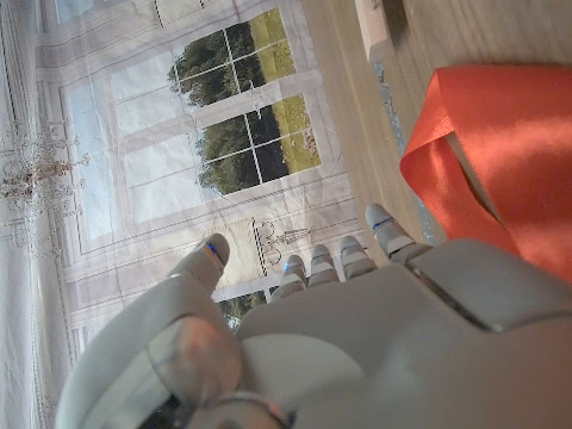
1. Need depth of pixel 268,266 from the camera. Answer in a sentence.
Its depth is about 20.4 inches.
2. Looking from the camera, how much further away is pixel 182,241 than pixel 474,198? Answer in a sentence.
Depth difference is 13.7 inches.
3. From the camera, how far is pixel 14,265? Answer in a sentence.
Pixel 14,265 sits about 21.8 inches away.
